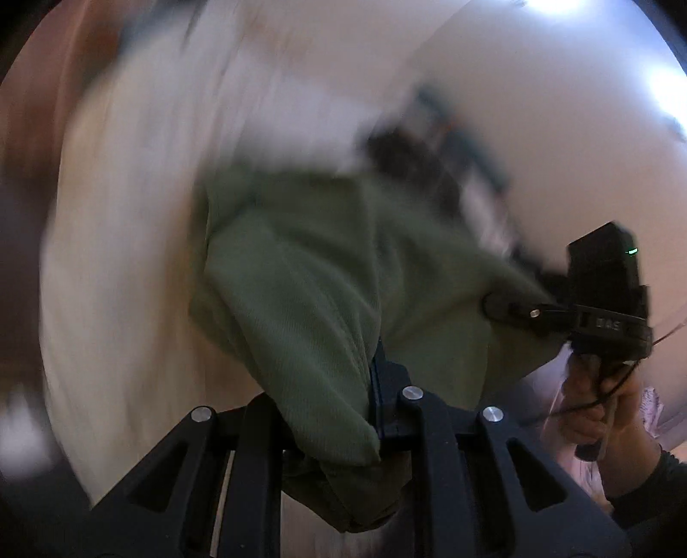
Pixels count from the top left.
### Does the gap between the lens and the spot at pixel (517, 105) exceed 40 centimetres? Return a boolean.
true

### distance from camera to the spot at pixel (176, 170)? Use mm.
294 millimetres

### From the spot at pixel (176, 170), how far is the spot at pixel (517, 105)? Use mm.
1534 millimetres

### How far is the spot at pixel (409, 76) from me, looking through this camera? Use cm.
143.6 centimetres

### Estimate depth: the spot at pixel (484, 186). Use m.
1.059 metres

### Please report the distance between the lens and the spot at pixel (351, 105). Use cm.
76.3 centimetres

